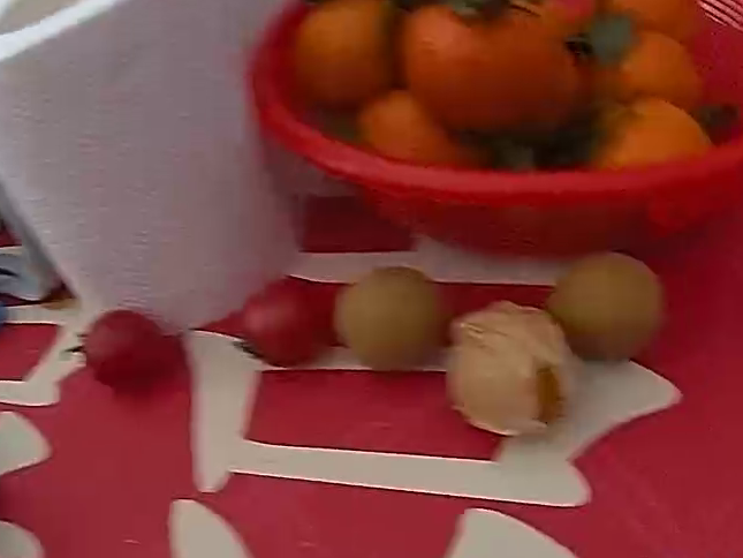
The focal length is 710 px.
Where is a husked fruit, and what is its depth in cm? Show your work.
Location: (507, 368)
Opposite edges: (496, 434), (525, 307)
Size in pixels = √((525 - 496)² + (434 - 307)²) = 130 px
True size ≈ 2.8 cm
Distance from the camera = focal length × true size / size in pixels = 710 × 2.8 / 130 = 15.3 cm
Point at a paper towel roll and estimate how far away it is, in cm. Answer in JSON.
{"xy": [126, 148], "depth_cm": 14.9}
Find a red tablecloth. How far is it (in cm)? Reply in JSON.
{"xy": [658, 513], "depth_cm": 14.8}
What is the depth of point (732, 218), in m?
0.196
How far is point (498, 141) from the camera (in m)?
0.182
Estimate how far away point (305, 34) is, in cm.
18.5
